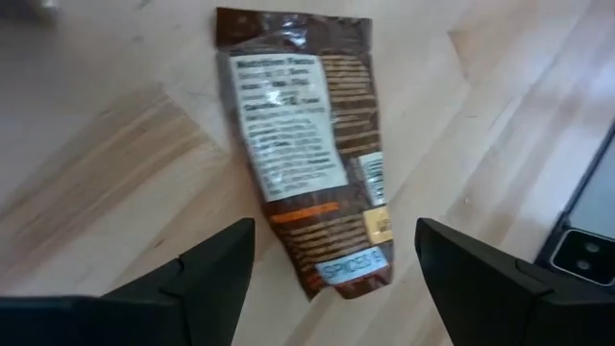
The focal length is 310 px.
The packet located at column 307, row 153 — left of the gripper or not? yes
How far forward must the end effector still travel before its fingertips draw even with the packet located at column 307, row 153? Still 3.4 centimetres.
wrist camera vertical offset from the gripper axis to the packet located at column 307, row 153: Shift 1.8 centimetres up to line up.
